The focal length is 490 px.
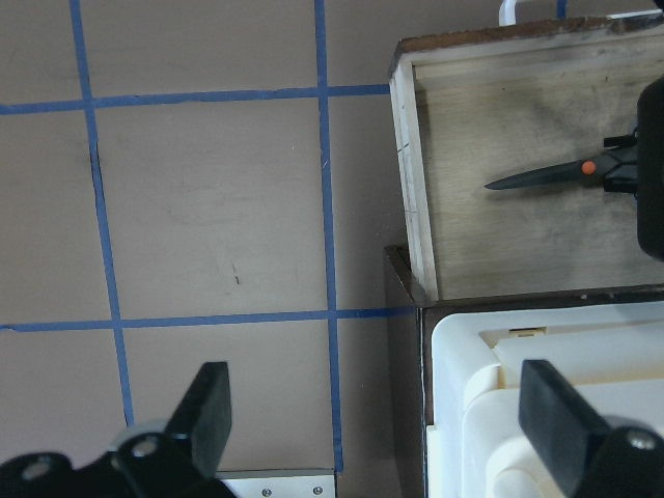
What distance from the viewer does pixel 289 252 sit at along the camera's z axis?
52.1 cm

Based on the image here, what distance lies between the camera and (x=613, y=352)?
0.837 ft

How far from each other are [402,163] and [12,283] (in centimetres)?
44.3

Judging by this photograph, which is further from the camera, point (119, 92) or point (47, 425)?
point (47, 425)

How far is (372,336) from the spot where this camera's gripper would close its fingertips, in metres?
0.385

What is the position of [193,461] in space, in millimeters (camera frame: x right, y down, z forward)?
(-33, 48, 110)

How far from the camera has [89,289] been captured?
1.730 feet

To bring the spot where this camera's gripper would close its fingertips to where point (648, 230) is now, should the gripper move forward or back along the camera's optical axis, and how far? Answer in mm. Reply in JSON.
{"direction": "forward", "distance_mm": 58}

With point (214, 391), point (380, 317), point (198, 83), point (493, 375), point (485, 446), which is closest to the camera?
point (214, 391)

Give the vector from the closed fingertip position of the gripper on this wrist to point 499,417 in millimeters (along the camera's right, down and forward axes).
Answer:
(62, 40, 65)

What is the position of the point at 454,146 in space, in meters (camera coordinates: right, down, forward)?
(0.091, -0.081, 0.387)

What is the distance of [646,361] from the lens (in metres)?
0.250

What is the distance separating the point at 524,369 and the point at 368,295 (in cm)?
39.2

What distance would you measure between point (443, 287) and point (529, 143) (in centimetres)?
13.4

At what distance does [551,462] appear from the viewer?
12.1 cm

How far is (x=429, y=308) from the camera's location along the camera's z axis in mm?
313

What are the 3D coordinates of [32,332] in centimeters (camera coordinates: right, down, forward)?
(-34.1, 9.4, 53.6)

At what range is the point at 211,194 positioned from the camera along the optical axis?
0.509 metres

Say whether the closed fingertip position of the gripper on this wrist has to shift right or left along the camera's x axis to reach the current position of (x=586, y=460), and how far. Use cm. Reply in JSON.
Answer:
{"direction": "right", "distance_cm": 4.2}

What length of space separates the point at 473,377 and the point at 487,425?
0.025 meters

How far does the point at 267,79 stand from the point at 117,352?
339mm

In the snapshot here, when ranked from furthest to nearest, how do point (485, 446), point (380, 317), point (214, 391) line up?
point (380, 317), point (485, 446), point (214, 391)

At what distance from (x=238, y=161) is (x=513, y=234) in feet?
0.921

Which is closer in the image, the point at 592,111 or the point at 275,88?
the point at 592,111

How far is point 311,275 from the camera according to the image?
52.5cm

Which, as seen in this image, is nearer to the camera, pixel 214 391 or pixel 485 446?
pixel 214 391

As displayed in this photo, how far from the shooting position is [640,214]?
22.1cm
